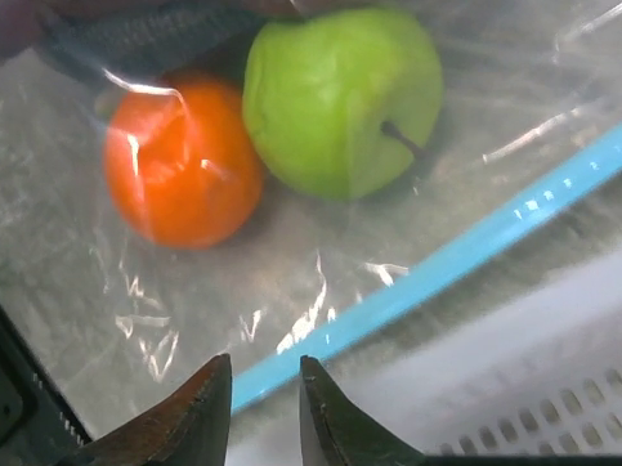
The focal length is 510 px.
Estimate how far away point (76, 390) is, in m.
0.313
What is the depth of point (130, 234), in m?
0.296
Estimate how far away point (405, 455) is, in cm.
7.9
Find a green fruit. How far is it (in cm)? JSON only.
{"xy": [344, 90], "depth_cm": 17.4}
